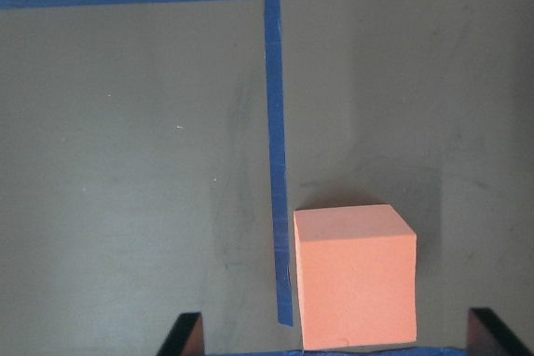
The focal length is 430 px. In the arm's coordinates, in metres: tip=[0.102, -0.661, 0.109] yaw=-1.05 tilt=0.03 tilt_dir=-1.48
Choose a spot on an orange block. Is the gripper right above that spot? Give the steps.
Orange block: at (355, 251)
Where the gripper would land: (320, 262)
Gap right in the image ≈ 0.018 m
Gap up in the image ≈ 0.005 m
Image right, in the arm's axes = (cos(yaw), sin(yaw)) = (cos(-1.05), sin(-1.05)) = (0.498, -0.867)
Image up, in the arm's axes = (-sin(yaw), cos(yaw)) = (0.867, 0.498)
Move = gap right × image right + gap up × image up = 0.018 × (0.498, -0.867) + 0.005 × (0.867, 0.498) = (0.013, -0.013) m
New position = tip + move = (0.102, -0.661) + (0.013, -0.013) = (0.115, -0.674) m
Length of the move = √(0.013² + (-0.013)²) = 0.018 m
Lined up (within 0.02 m)? 0.018 < 0.02, so yes
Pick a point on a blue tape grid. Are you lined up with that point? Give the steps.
Blue tape grid: at (415, 354)
Where the gripper would land: (320, 262)
Gap right in the image ≈ 0.069 m
Gap up in the image ≈ -0.091 m
Image right, in the arm's axes = (cos(yaw), sin(yaw)) = (cos(-1.05), sin(-1.05)) = (0.498, -0.867)
Image up, in the arm's axes = (-sin(yaw), cos(yaw)) = (0.867, 0.498)
Move = gap right × image right + gap up × image up = 0.069 × (0.498, -0.867) + (-0.091) × (0.867, 0.498) = (-0.045, -0.105) m
New position = tip + move = (0.102, -0.661) + (-0.045, -0.105) = (0.057, -0.766) m
Length of the move = √((-0.045)² + (-0.105)²) = 0.114 m
Lined up (within 0.02 m)? 0.114 ≥ 0.02, so no
